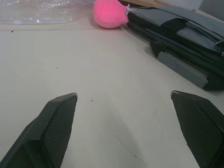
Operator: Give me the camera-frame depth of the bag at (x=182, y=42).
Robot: About 27.3 centimeters
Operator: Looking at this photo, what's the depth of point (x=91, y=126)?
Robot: About 14.1 centimeters
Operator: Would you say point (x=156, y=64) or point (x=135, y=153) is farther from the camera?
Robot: Point (x=156, y=64)
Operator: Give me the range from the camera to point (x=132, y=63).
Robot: About 24.6 centimeters
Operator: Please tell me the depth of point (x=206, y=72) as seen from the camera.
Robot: About 25.5 centimeters
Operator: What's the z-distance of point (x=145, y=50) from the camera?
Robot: About 29.4 centimeters
